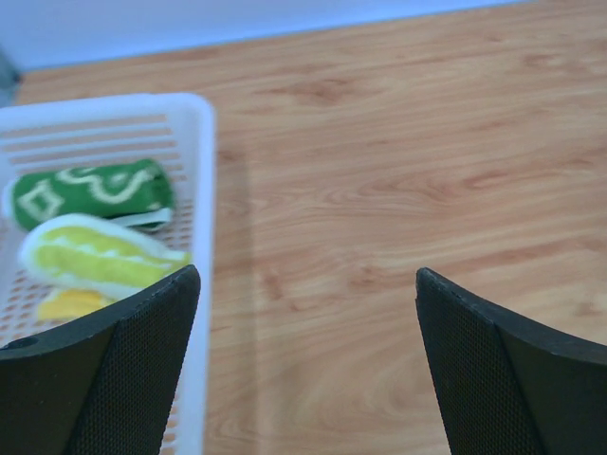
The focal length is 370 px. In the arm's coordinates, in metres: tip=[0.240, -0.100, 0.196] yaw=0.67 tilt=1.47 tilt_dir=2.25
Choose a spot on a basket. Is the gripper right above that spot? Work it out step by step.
Basket: at (167, 128)
Where the gripper would land: (318, 384)
Offset right in the image ≈ -0.142 m
Offset up in the image ≈ 0.215 m
Image right, in the arm's axes = (cos(yaw), sin(yaw)) = (cos(0.67), sin(0.67)) = (0.784, 0.621)
Image up, in the arm's axes = (-sin(yaw), cos(yaw)) = (-0.621, 0.784)
Move = offset right × image right + offset up × image up = -0.142 × (0.784, 0.621) + 0.215 × (-0.621, 0.784) = (-0.245, 0.080) m
New position = tip + move = (0.240, -0.100) + (-0.245, 0.080) = (-0.005, -0.020) m
Length of the move = √((-0.245)² + 0.080²) = 0.258 m
Lined up (within 0.02 m)? 0.258 ≥ 0.02, so no
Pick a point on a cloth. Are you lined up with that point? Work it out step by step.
Cloth: at (131, 194)
Where the gripper would land: (318, 384)
Offset right in the image ≈ -0.168 m
Offset up in the image ≈ 0.149 m
Image right, in the arm's axes = (cos(yaw), sin(yaw)) = (cos(0.67), sin(0.67)) = (0.784, 0.621)
Image up, in the arm's axes = (-sin(yaw), cos(yaw)) = (-0.621, 0.784)
Move = offset right × image right + offset up × image up = -0.168 × (0.784, 0.621) + 0.149 × (-0.621, 0.784) = (-0.224, 0.012) m
New position = tip + move = (0.240, -0.100) + (-0.224, 0.012) = (0.016, -0.088) m
Length of the move = √((-0.224)² + 0.012²) = 0.224 m
Lined up (within 0.02 m)? 0.224 ≥ 0.02, so no
